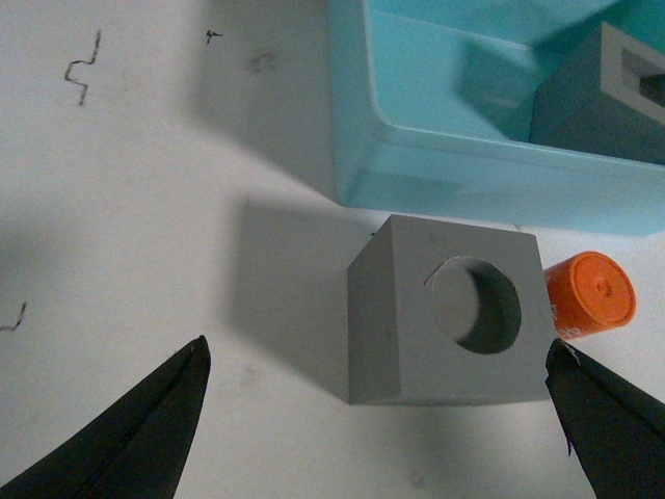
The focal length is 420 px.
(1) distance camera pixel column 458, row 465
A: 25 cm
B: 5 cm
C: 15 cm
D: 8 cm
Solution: A
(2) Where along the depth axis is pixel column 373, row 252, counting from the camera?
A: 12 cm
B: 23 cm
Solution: B
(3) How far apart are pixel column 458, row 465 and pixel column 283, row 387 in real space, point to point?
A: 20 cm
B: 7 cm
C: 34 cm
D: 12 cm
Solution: D
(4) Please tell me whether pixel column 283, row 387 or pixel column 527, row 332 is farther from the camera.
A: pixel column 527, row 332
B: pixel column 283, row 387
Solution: B
